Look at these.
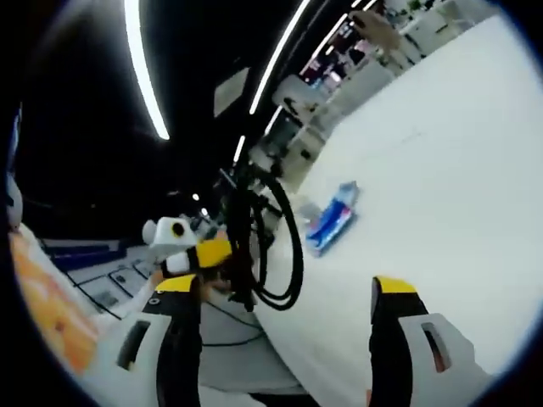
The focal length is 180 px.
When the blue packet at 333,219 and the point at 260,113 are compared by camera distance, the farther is the point at 260,113.
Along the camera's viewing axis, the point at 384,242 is 26.4 cm out.
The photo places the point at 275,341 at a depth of 30.6 cm.
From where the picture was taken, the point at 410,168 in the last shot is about 30.2 cm away.
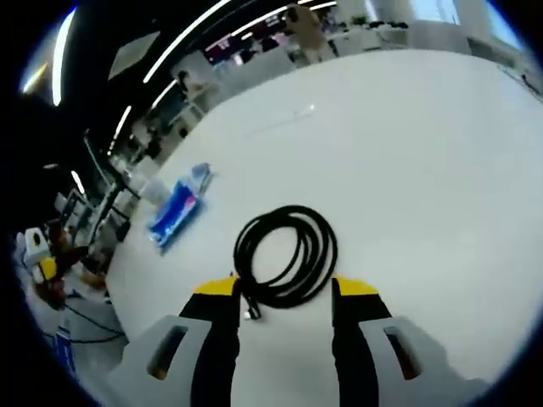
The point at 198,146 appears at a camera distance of 58.7 cm.
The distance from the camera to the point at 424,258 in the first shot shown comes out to 17.4 cm.
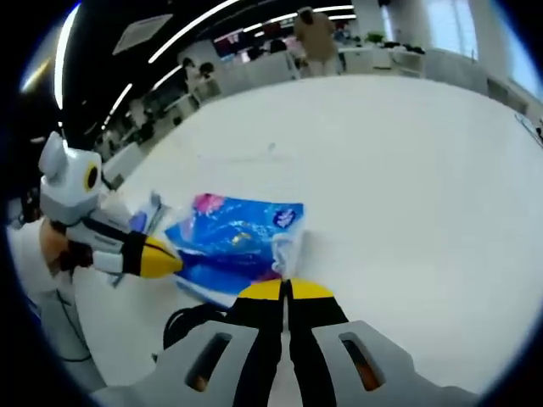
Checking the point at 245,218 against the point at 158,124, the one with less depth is the point at 245,218.
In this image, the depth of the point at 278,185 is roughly 24.3 cm.
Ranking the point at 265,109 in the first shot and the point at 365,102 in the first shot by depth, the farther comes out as the point at 265,109 in the first shot.
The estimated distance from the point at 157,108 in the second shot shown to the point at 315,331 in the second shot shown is 540.1 cm.
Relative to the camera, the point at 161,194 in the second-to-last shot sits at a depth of 36.9 cm.
